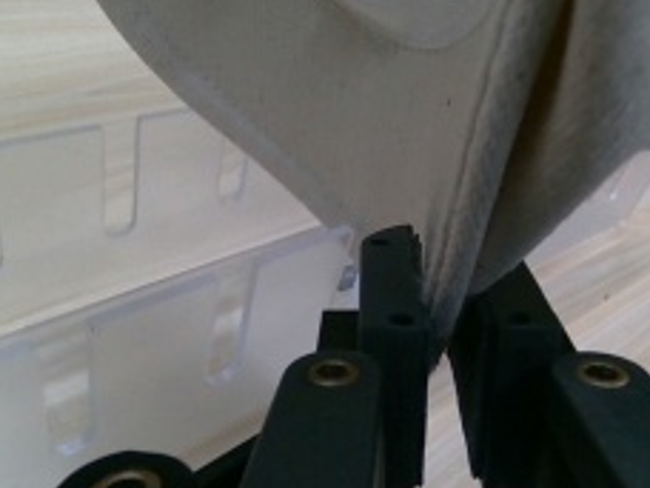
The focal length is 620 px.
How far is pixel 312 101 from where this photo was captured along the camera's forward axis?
0.138 m

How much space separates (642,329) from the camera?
249 millimetres

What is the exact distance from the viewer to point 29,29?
32.9cm

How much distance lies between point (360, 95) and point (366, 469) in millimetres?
81

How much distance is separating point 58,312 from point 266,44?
0.390ft

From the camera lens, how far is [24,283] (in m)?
0.193

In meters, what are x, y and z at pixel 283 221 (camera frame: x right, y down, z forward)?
(-0.016, -0.009, 0.250)

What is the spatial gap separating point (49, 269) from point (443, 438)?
133 mm

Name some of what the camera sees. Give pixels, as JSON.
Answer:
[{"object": "rack", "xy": [4, 355]}]

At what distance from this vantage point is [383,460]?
7.7 cm

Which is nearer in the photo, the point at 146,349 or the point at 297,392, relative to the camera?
the point at 297,392

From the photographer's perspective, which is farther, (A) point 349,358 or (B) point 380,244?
(B) point 380,244

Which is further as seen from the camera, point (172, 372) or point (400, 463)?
point (172, 372)

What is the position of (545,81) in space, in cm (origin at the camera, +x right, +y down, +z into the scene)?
(2.8, -2.0, 7.7)

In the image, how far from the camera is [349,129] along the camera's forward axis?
5.10 inches

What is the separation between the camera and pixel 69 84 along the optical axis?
0.302 metres

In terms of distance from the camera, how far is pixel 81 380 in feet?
0.430

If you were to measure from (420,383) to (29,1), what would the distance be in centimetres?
34.6
